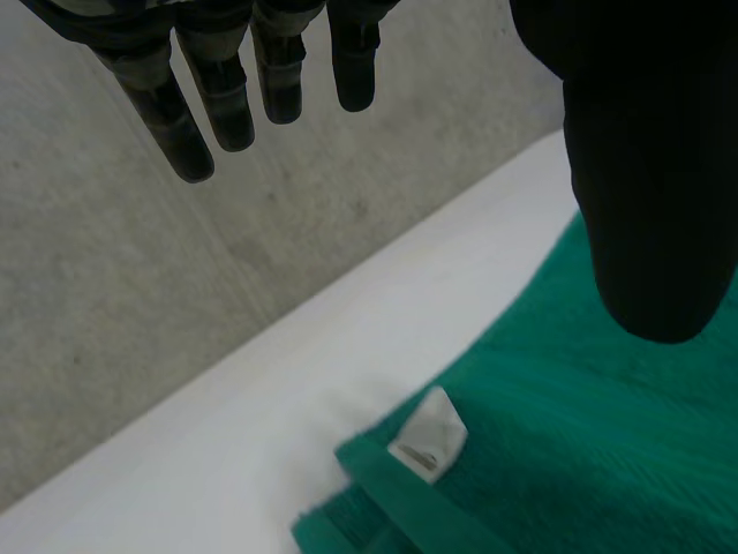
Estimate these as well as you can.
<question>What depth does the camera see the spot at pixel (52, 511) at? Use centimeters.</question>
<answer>44.9</answer>
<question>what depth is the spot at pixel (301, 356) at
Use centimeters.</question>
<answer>51.9</answer>
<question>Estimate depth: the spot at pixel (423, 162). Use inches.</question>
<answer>29.4</answer>
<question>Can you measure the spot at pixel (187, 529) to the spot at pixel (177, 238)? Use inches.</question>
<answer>13.8</answer>
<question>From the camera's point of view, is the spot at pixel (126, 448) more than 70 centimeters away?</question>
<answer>No.</answer>
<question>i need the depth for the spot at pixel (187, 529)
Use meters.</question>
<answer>0.352</answer>
